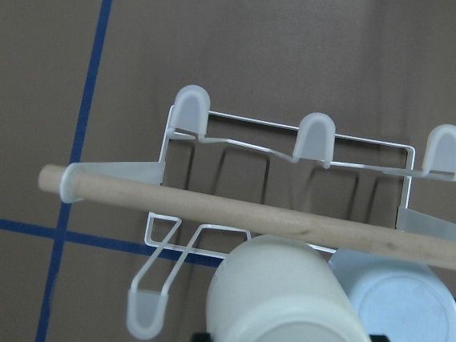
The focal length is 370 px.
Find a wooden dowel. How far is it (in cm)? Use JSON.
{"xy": [241, 214], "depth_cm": 17.8}
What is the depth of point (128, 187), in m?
0.18
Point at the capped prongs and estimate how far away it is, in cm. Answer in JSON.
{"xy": [314, 134], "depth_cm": 19.5}
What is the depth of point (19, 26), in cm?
36.2
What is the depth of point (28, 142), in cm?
35.7
